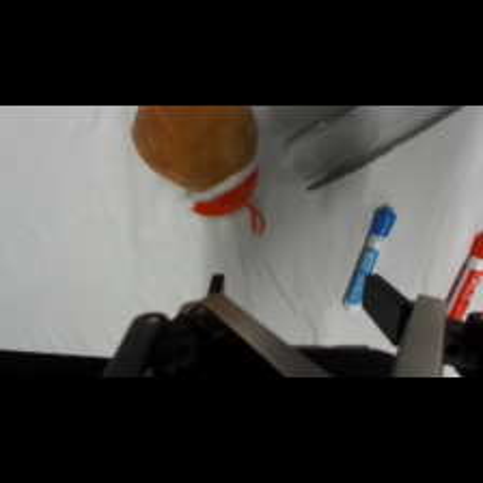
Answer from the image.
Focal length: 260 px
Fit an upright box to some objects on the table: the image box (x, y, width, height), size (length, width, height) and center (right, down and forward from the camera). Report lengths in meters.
1. brown plush toy: [134, 106, 131, 129]; [0.117, 0.095, 0.078]; [-0.032, -0.057, 0.241] m

